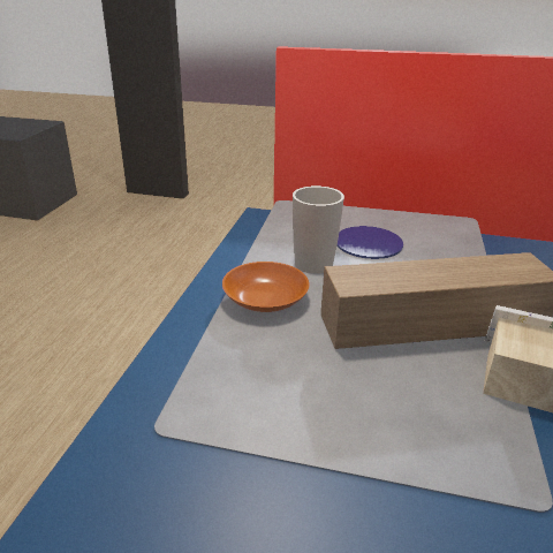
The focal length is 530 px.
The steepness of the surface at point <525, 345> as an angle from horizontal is 0 deg.
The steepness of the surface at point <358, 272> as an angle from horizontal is 0 deg.
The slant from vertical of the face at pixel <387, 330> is 0 deg.
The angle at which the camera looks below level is 31 deg.
